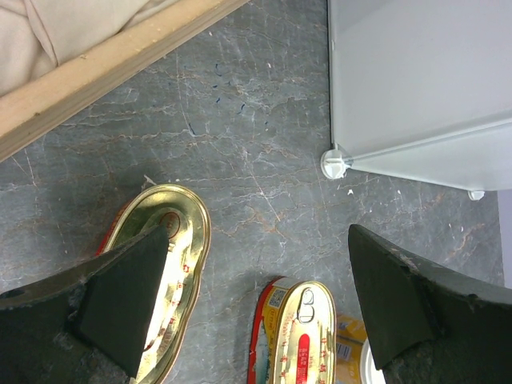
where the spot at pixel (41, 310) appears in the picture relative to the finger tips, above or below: below
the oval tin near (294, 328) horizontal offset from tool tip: right 32 millimeters
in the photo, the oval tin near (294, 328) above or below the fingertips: below
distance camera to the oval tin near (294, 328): 278 millimeters
